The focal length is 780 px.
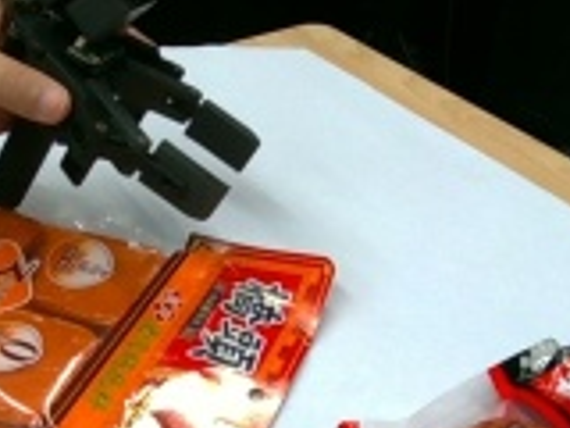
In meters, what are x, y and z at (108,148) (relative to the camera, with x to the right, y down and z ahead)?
(-0.081, -0.030, 0.354)

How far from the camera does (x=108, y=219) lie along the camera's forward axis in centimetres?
47.2

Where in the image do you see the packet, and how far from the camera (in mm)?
[183, 401], 350 mm

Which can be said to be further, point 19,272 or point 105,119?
point 19,272

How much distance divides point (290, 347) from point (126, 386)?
8.4 centimetres

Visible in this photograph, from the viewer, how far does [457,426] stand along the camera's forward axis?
1.080 feet

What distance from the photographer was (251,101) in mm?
603

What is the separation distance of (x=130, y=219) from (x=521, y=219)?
0.24 meters

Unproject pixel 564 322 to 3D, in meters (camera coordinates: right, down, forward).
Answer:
(0.145, 0.057, 0.413)

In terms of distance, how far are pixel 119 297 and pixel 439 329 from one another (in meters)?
0.17

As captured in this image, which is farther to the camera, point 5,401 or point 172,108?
point 172,108

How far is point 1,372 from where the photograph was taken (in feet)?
1.10

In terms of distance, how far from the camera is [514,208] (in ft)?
1.63

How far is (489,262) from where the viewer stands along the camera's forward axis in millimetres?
452

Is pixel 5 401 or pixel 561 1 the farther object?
pixel 561 1

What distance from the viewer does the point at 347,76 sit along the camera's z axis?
0.65 meters

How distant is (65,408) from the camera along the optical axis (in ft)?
1.08

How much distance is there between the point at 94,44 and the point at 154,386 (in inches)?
6.67
